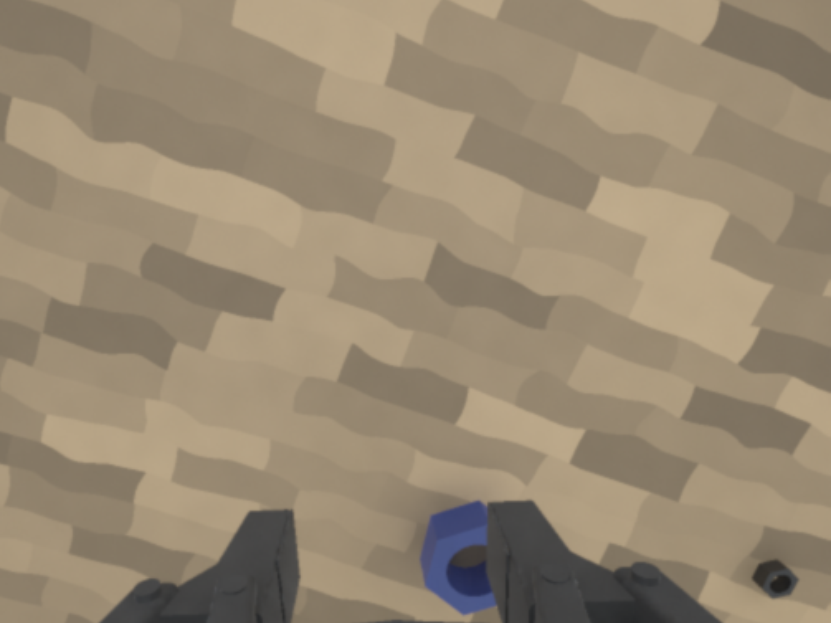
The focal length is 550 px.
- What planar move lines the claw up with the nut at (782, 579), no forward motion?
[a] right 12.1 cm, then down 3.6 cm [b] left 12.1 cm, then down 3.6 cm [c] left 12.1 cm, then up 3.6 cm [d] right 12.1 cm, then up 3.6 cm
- a
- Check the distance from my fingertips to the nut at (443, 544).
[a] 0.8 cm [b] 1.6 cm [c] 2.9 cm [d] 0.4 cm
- c
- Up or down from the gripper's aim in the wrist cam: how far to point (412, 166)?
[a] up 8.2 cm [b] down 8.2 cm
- a
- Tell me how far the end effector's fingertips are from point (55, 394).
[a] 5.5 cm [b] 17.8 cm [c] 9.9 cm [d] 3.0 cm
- c
